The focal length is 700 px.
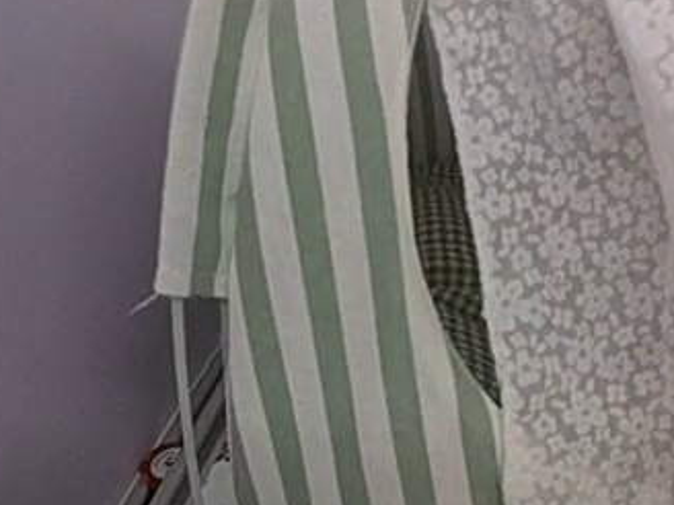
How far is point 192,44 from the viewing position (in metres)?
0.158

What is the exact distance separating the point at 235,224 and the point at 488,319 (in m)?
0.069

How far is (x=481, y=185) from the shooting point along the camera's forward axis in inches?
7.19

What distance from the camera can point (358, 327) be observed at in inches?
6.85

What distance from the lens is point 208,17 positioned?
15.8 cm

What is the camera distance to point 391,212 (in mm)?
168

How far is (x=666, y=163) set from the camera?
133 mm

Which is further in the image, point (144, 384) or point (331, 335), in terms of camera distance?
point (144, 384)

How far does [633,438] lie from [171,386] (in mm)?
322

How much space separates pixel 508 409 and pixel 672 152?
7.7 centimetres

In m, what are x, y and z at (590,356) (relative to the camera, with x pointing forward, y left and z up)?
(0.175, -0.067, -0.027)

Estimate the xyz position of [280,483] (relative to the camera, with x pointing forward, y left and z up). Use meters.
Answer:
(0.190, 0.017, -0.065)

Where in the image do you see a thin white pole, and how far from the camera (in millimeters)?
(188,407), 394 millimeters

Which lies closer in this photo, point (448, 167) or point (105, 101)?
point (448, 167)

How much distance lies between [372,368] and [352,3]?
0.090 meters

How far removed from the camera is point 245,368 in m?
0.185

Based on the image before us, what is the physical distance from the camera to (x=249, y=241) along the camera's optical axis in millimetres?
177

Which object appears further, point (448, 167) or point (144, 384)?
point (144, 384)

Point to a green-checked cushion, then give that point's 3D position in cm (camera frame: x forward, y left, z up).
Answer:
(451, 263), at (17.7, -2.9, -0.3)
